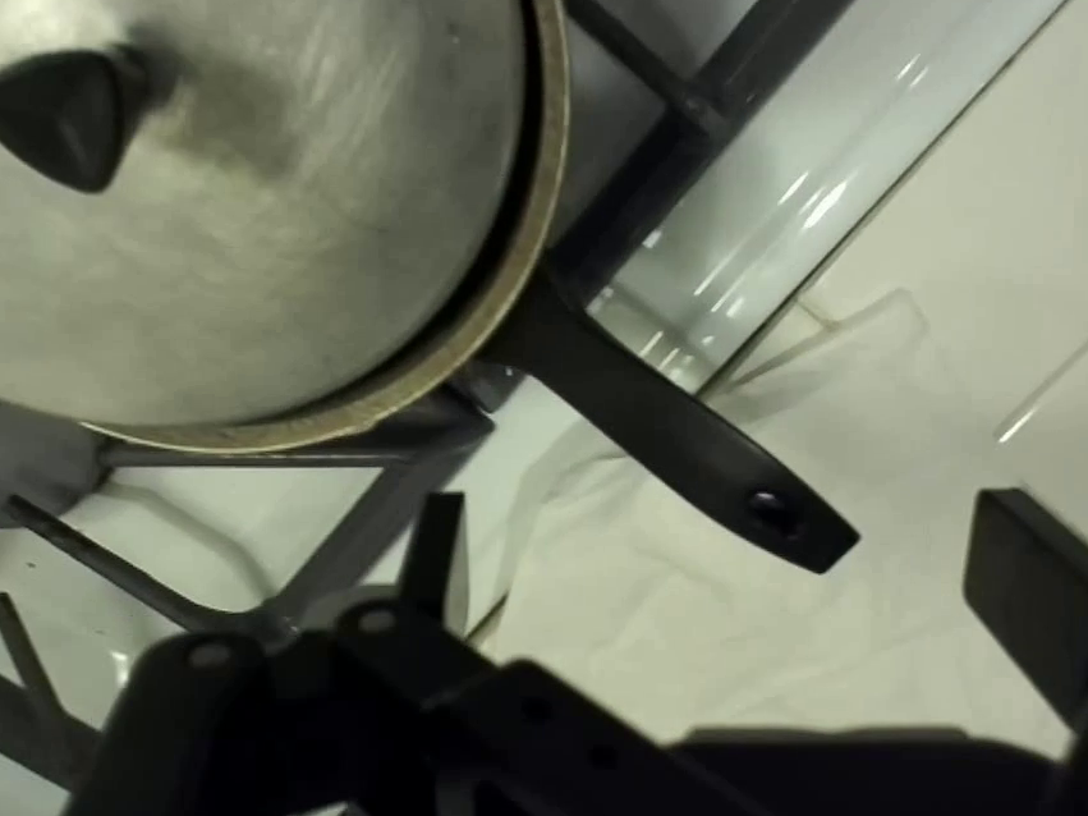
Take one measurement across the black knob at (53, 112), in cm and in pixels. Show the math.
Physical size: about 1.9 cm
Edge pixels: (27, 165), (84, 52)
Apparent size = sqrt((84 - 27)^2 + (165 - 52)^2) = 127 px
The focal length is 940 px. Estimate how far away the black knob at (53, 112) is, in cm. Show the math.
Distance from the camera = focal length * physical size / apparent size = 940 * 1.9 / 127 = 14.1 cm
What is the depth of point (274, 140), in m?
0.176
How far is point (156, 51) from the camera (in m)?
0.165
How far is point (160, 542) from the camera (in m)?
0.362
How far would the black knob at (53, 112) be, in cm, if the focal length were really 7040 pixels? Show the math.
Distance from the camera = focal length * physical size / apparent size = 7040 * 1.9 / 127 = 105.3 cm
